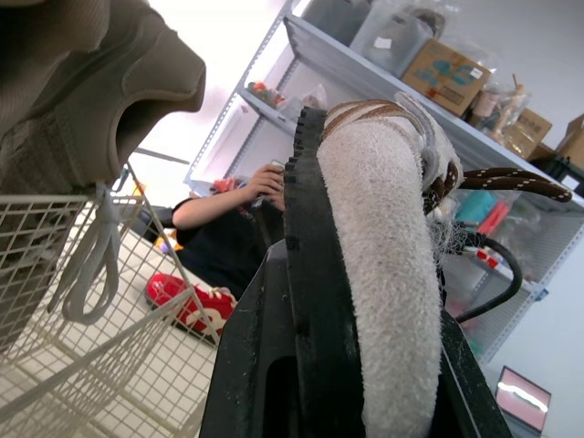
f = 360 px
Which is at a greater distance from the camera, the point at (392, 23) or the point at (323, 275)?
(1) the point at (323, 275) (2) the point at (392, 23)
2
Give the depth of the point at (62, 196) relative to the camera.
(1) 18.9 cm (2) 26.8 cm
1
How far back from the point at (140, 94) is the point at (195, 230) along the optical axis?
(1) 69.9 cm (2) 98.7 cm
2
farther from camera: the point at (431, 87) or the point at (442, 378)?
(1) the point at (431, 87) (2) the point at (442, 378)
1
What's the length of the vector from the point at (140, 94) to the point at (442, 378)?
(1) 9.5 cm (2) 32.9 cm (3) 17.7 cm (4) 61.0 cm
3
